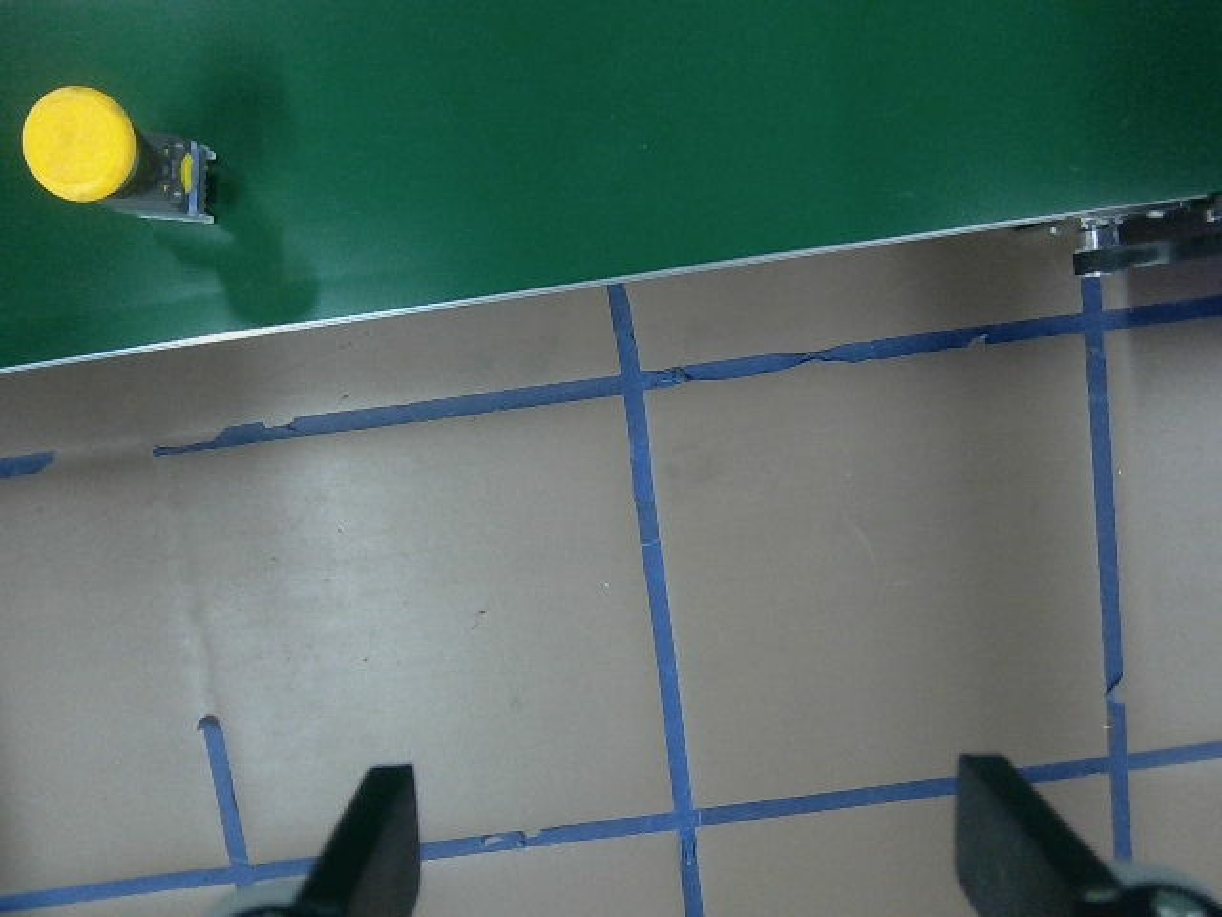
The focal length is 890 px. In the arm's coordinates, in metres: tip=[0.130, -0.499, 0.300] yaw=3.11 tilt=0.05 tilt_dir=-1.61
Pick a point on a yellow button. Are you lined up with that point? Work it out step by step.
Yellow button: pixel (79, 134)
Where the gripper would land: (640, 535)
Error right in the image ≈ -0.193 m
Error up in the image ≈ 0.165 m
Image right, in the arm's axes = (cos(yaw), sin(yaw)) = (cos(3.11), sin(3.11)) = (-1.000, 0.032)
Image up, in the arm's axes = (-sin(yaw), cos(yaw)) = (-0.032, -1.000)
Move = error right × image right + error up × image up = -0.193 × (-1.000, 0.032) + 0.165 × (-0.032, -1.000) = (0.188, -0.171) m
New position = tip + move = (0.130, -0.499) + (0.188, -0.171) = (0.318, -0.670) m
Length of the move = √(0.188² + (-0.171)²) = 0.254 m
Lined up (within 0.02 m)? 0.254 ≥ 0.02, so no
